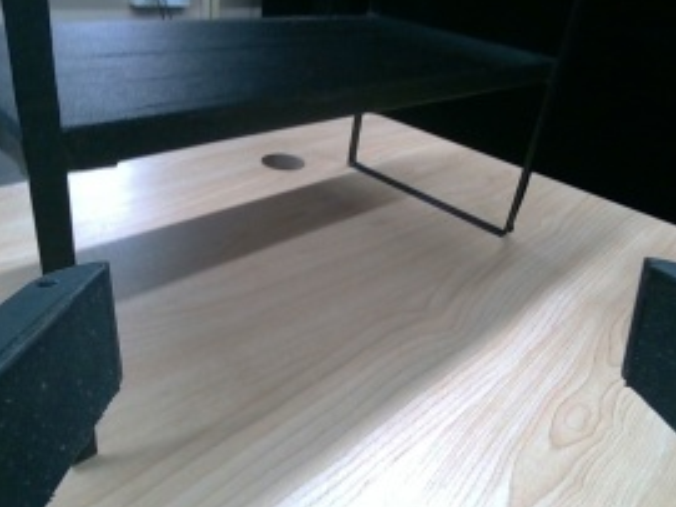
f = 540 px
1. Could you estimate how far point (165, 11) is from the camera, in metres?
about 1.57 m
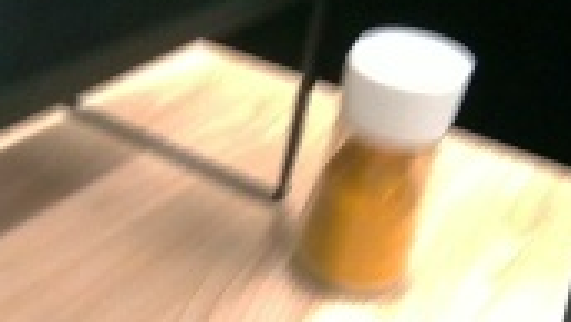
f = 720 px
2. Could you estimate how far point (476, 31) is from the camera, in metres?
about 1.00 m
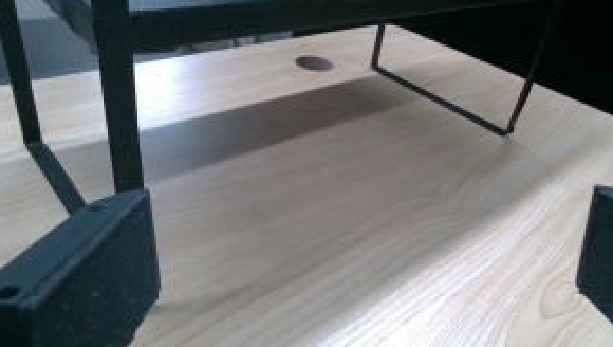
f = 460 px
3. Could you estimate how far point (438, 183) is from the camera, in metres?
about 0.43 m
